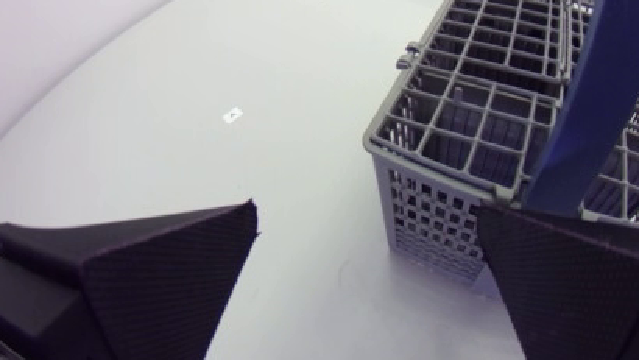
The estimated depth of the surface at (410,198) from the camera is sixteen centimetres.
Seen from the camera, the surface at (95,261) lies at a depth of five centimetres.
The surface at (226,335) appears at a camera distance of twenty-two centimetres.
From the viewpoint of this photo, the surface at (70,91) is forty-five centimetres away.
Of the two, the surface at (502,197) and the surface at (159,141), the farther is the surface at (159,141).
